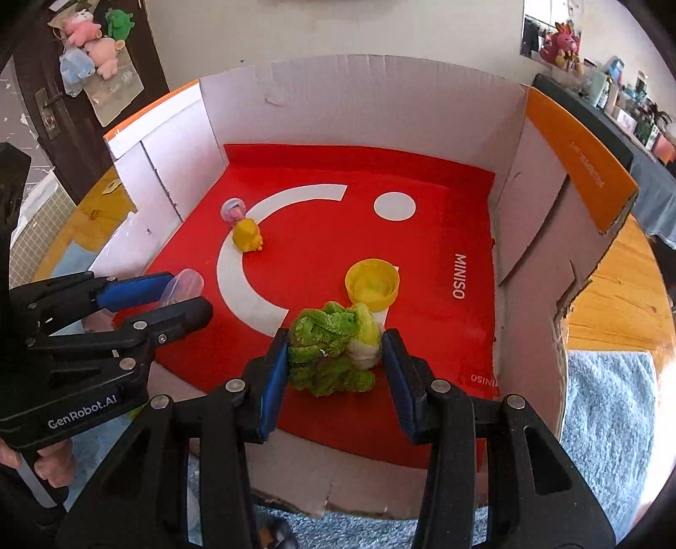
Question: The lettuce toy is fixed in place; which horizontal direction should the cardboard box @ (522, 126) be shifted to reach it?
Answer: left

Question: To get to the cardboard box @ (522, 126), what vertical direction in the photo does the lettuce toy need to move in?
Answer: up

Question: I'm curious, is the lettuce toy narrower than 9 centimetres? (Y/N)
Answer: Y

